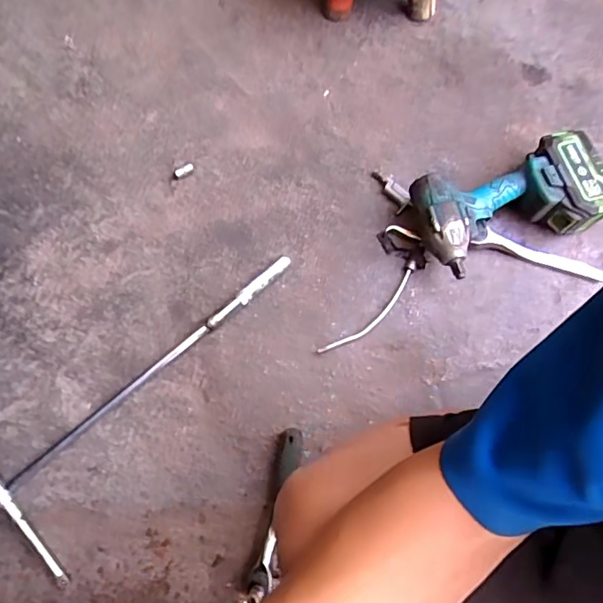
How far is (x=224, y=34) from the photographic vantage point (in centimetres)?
88.5

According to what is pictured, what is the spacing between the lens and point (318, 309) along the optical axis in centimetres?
70.3

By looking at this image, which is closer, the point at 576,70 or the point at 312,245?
the point at 312,245

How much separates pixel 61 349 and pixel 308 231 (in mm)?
383

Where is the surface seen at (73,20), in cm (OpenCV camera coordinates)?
(-42.3, -52.1, 91.3)

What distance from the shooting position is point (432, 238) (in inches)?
25.83

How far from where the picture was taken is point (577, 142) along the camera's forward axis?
26.66 inches

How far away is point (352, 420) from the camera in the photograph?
67.3 cm

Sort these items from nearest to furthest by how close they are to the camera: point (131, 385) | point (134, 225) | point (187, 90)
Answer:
point (131, 385)
point (134, 225)
point (187, 90)

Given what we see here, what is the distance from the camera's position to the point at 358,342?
2.269 ft

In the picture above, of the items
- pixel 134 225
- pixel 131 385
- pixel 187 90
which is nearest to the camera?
pixel 131 385

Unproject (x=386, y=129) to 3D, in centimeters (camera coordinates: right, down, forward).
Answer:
(14.0, -28.2, 81.4)

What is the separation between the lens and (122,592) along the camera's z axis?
632 millimetres

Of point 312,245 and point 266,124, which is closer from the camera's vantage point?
point 312,245

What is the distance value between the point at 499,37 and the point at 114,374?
82.7 cm

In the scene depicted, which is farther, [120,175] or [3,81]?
[3,81]

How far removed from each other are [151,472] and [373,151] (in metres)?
0.57

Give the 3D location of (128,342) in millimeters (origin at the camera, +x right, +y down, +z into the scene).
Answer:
(-242, 56, 702)

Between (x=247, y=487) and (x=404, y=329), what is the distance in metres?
0.30

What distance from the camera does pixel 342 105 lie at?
0.82m

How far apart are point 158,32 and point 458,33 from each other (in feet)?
1.75

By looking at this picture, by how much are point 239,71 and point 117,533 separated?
743mm

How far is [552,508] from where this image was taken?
0.27 meters
